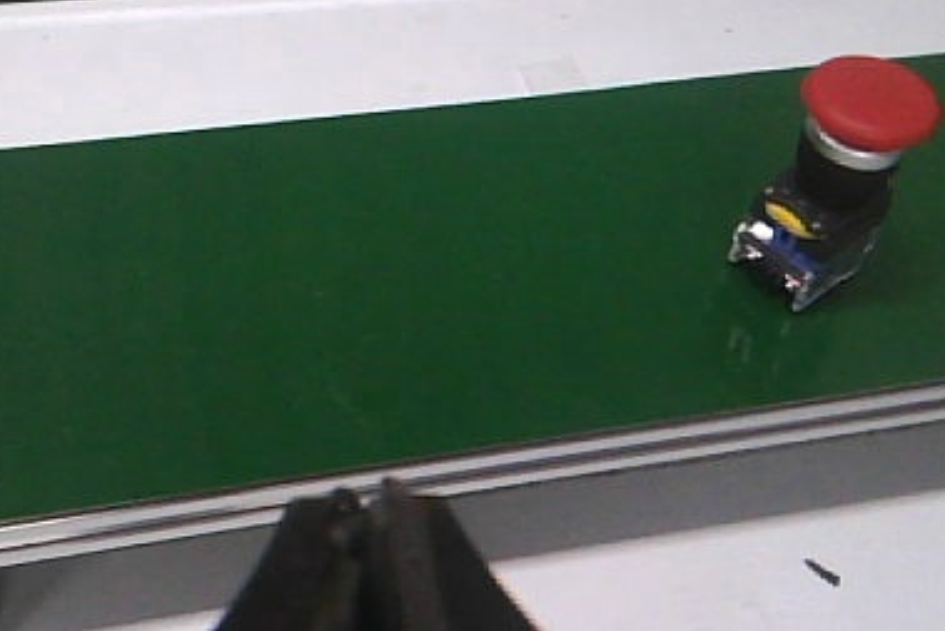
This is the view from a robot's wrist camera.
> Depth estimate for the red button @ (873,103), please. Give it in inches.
14 in
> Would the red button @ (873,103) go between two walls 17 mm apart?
no
